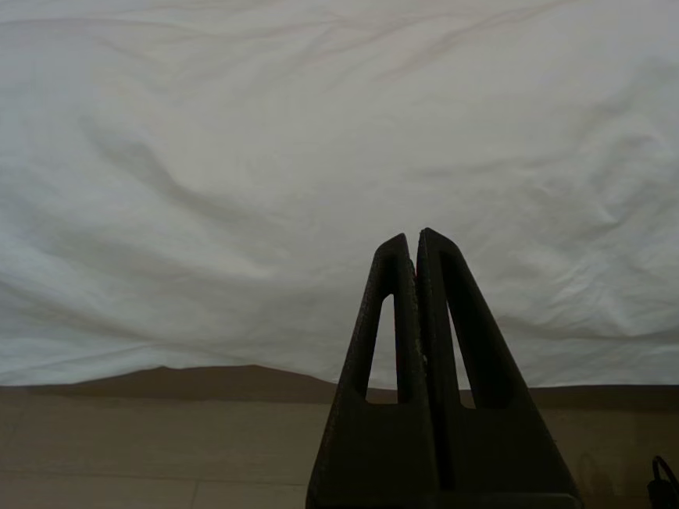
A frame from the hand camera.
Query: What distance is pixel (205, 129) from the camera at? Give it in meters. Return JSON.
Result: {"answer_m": 0.351}
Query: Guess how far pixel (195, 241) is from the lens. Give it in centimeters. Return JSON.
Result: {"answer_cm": 35.0}
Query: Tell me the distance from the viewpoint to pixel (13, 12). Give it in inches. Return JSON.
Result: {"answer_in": 17.7}
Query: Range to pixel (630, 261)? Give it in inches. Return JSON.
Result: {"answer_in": 13.0}
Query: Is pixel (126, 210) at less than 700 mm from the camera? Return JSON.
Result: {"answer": true}
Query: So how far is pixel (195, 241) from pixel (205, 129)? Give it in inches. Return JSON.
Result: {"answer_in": 3.0}
